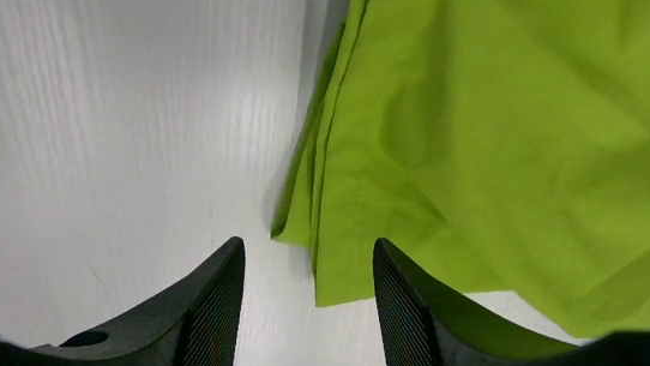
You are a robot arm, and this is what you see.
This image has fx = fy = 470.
the green cloth at pixel (x=504, y=120) sideways distance from gripper	right: 8.8 cm
the green cloth at pixel (x=504, y=120) ahead of fingertips along the tool axis	7.8 cm
